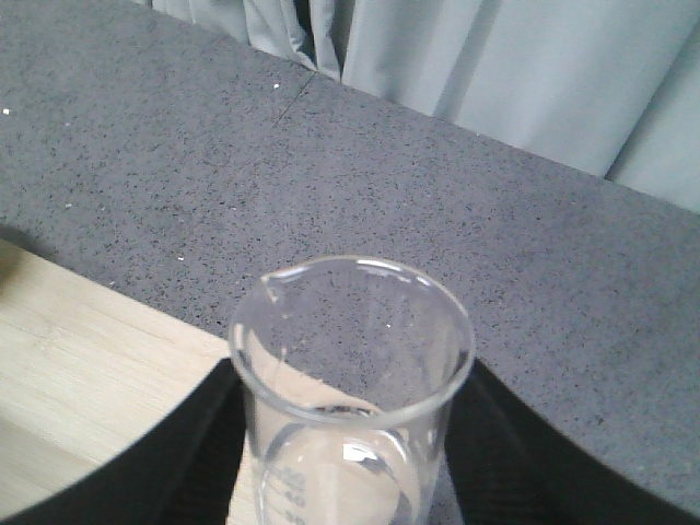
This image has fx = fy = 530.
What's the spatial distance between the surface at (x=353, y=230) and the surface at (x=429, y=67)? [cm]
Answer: 20.7
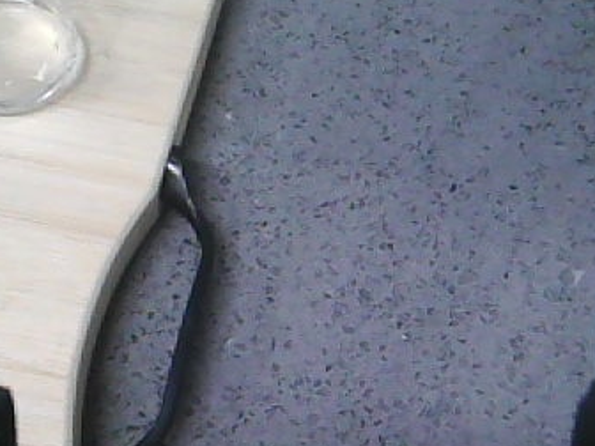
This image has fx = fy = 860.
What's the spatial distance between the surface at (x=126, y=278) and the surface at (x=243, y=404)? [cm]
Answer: 5.1
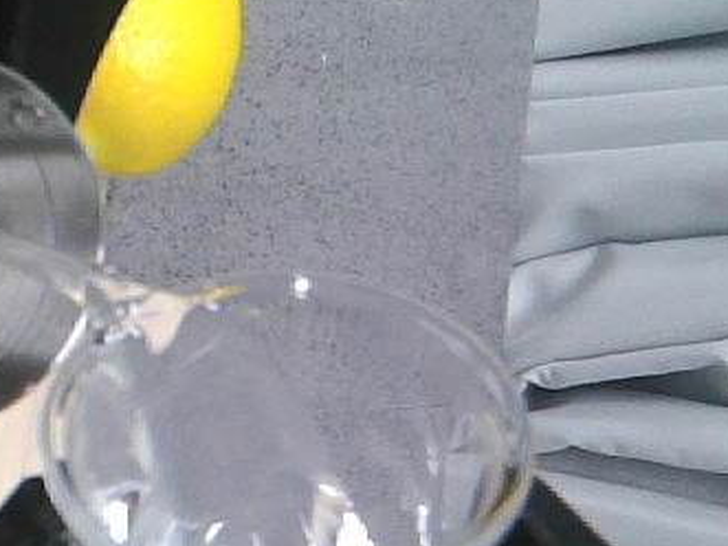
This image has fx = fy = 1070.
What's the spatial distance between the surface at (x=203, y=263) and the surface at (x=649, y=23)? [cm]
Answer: 31.6
